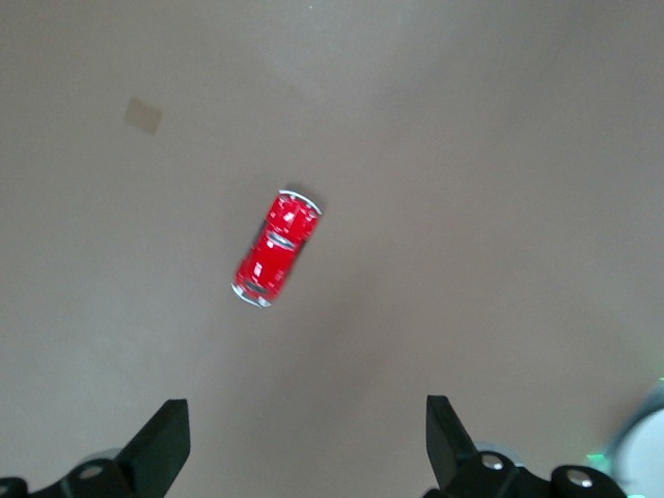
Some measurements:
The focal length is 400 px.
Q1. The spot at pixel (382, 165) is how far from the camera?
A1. It's 0.387 metres away.

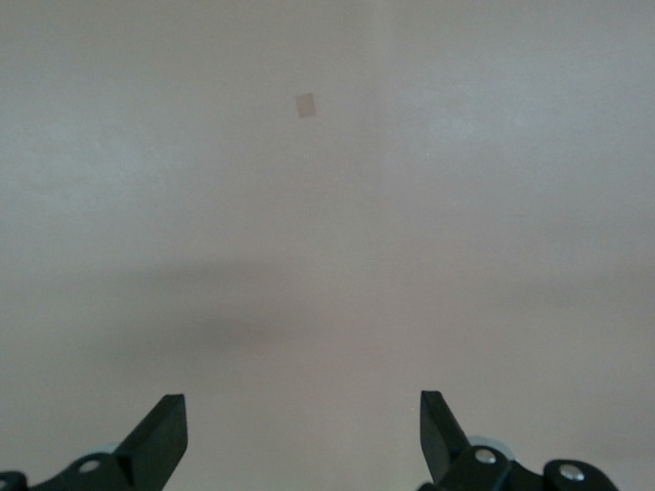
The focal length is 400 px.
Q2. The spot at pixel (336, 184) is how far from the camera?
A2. It's 0.548 metres away.

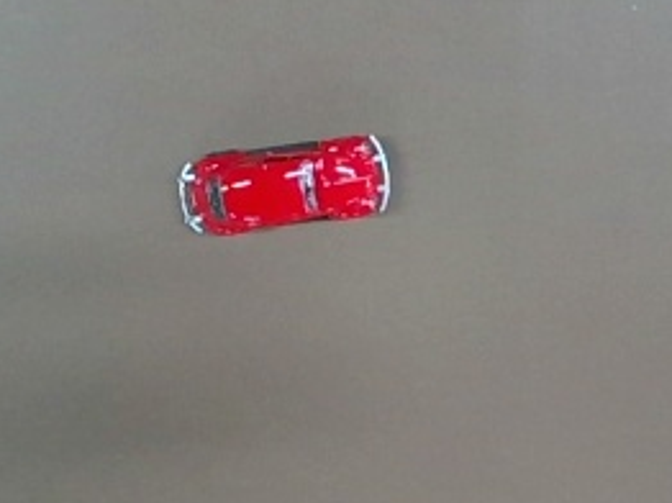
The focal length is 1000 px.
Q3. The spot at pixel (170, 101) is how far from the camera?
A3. It's 0.566 metres away.

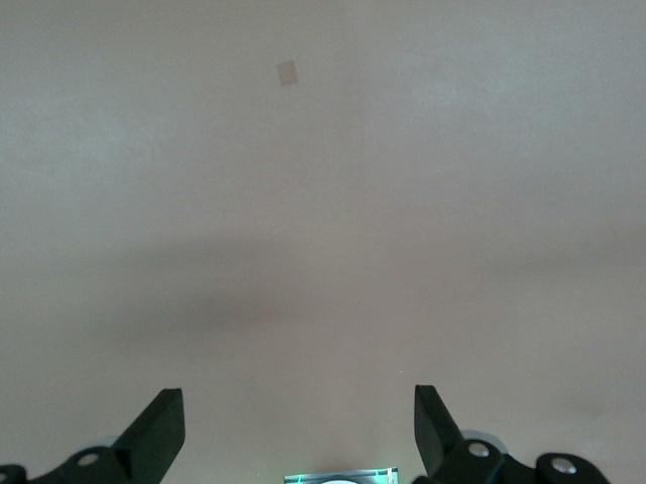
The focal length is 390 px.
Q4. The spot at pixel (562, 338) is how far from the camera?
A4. It's 0.600 metres away.

